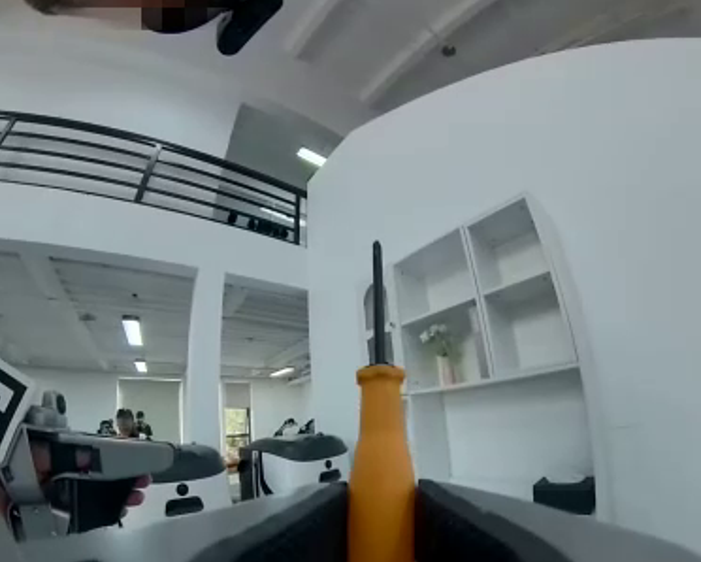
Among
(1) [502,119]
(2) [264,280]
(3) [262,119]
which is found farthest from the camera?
(3) [262,119]

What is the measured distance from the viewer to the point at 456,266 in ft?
4.434

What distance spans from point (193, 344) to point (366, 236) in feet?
4.662

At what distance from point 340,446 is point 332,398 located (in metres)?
0.455

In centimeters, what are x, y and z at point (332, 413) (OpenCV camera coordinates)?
(-14.5, 94.2, 188.9)

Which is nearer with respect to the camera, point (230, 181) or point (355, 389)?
point (355, 389)

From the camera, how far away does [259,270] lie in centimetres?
240.0

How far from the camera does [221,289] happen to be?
2.152 metres

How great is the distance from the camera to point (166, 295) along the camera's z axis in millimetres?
2825

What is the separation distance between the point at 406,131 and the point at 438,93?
0.337m

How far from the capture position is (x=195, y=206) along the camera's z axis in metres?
2.528

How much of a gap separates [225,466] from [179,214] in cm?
189.0

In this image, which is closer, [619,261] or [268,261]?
[619,261]

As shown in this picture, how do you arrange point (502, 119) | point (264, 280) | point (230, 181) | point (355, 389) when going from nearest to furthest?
point (502, 119), point (355, 389), point (264, 280), point (230, 181)

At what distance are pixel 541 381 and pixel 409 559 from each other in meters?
1.112

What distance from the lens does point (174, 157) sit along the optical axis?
256.7 cm

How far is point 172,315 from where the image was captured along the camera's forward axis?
3261 mm

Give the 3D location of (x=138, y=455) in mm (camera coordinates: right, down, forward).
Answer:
(-184, 134, 183)

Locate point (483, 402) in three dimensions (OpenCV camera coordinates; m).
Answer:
(0.573, 0.510, 1.062)

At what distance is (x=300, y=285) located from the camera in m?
2.577

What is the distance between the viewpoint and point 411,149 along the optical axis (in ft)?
6.009

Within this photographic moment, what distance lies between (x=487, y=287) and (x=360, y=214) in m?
1.293

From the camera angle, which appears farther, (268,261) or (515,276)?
(268,261)
